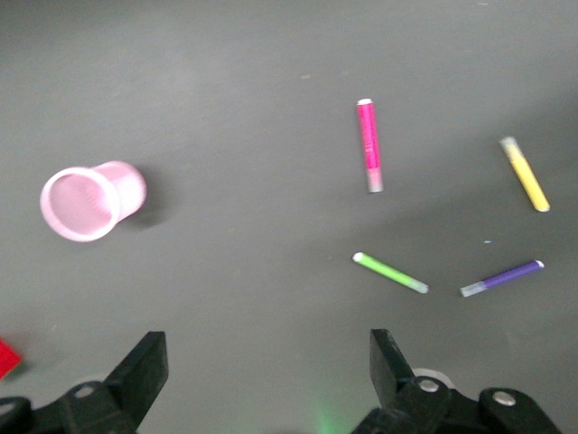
(1) Tell me how much farther the gripper must advance to line up with the pink marker @ x=366, y=113. Roughly is fine. Spell it out.
Solution: Thirty-four centimetres
(2) I'm trying to aim at the pink marker @ x=366, y=113 — tell me the sideways and up/down shift. Roughly is fine. Spell it out.
Solution: Eleven centimetres to the right, eighteen centimetres up
